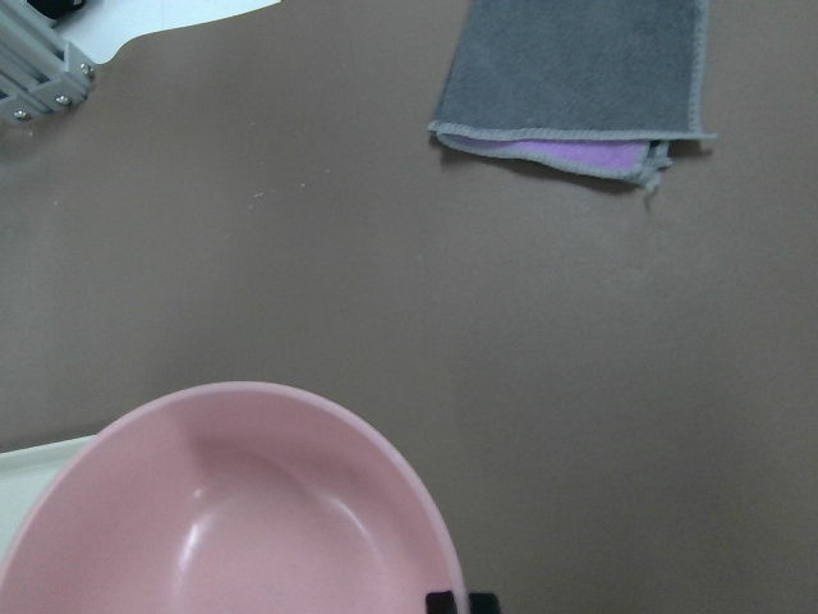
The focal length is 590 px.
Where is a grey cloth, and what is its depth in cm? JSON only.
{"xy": [575, 77], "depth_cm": 30.5}
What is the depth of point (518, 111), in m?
0.306
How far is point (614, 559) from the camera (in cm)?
25.0
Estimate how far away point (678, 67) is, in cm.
29.5
